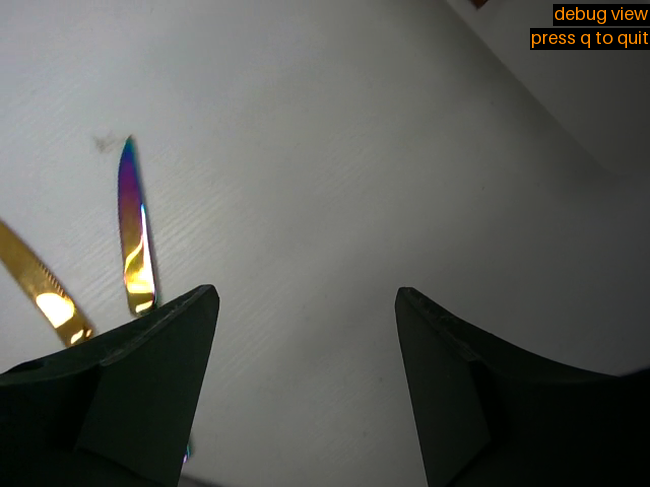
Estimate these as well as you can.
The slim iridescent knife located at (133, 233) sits 26 cm from the camera.
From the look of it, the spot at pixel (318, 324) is 27 cm from the camera.
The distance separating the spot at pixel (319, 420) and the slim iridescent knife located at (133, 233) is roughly 18 cm.
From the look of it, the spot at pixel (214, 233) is 27 cm from the camera.
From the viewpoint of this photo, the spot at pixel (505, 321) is 29 cm away.
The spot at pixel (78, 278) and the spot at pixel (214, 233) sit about 9 cm from each other.
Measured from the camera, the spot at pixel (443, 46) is 29 cm away.
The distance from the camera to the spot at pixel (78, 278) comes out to 26 cm.
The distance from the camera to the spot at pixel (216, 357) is 27 cm.
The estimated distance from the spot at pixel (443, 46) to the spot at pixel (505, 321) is 21 cm.
